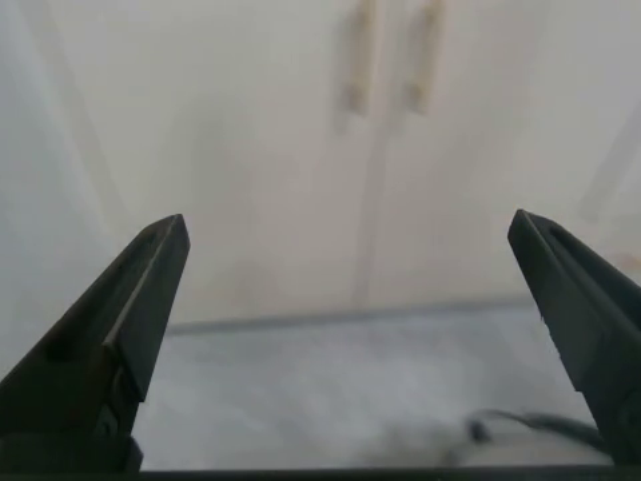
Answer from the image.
From where the camera stands, is pixel (267, 430) or the cabinet doors @ (387, 60) closer? Return JSON. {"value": "cabinet doors @ (387, 60)"}
Which of these two is further from the camera: pixel (406, 120), pixel (468, 309)? Return JSON. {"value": "pixel (468, 309)"}
Let me check the distance from pixel (391, 136) to the cabinet doors @ (387, 60). (in cm) Return JSON. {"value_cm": 11.1}
